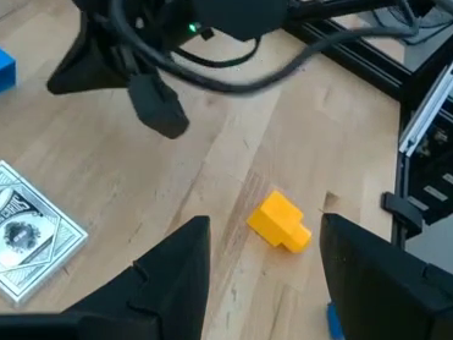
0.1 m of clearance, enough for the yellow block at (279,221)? yes
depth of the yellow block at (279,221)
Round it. ~36 cm
